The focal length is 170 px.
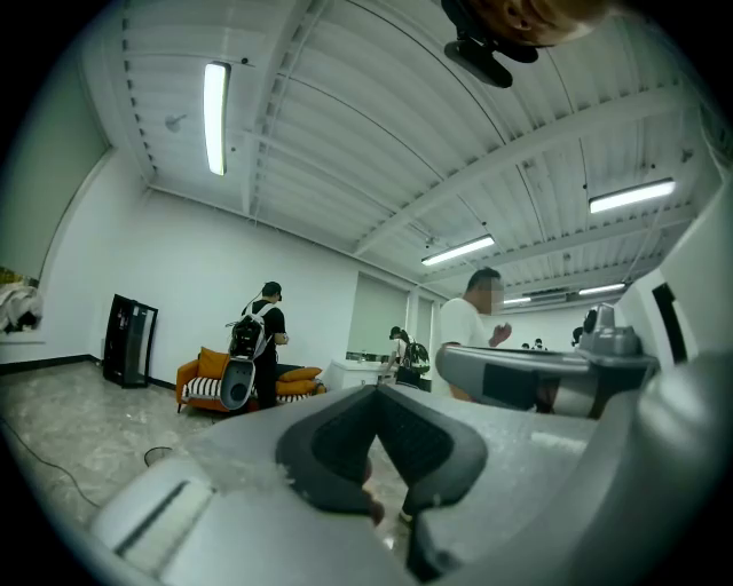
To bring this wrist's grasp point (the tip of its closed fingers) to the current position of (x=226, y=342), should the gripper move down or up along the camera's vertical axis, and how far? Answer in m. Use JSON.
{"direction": "down", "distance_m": 0.528}

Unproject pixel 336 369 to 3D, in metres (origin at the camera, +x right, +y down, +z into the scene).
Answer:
(-0.570, 1.081, 2.560)

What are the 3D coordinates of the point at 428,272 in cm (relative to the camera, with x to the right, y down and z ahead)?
(129.9, -62.5, 387.1)

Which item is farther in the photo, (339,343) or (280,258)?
(339,343)

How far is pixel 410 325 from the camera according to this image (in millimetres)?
3963

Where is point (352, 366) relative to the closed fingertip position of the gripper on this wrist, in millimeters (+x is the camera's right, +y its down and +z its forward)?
(-308, 925, 2311)

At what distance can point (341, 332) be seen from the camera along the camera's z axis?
292.0 cm

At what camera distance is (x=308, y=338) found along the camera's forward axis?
257.9 cm

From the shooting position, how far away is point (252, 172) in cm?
147.5

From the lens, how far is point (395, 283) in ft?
12.61

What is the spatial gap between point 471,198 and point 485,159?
1.885 feet

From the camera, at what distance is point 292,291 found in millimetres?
2537

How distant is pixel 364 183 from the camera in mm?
1751

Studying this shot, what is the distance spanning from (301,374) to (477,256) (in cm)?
341.5

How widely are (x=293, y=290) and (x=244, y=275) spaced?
0.76 metres

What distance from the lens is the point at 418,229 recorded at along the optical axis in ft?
7.94

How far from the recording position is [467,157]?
3.994ft

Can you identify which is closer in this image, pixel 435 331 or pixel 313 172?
pixel 313 172

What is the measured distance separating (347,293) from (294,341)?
4.001ft

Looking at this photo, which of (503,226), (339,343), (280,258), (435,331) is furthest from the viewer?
(435,331)

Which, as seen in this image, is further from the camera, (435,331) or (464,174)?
(435,331)

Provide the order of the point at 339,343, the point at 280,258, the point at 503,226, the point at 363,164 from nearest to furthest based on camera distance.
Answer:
1. the point at 363,164
2. the point at 503,226
3. the point at 280,258
4. the point at 339,343

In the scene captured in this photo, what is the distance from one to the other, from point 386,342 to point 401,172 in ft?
10.00

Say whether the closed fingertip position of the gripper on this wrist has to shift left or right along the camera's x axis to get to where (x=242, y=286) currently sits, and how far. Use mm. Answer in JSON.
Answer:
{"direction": "left", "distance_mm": 1857}

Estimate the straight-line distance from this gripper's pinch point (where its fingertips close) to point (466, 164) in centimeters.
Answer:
201.2

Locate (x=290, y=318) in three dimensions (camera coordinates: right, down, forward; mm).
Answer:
(-1245, 286, 2463)

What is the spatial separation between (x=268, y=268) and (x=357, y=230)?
1.51 metres
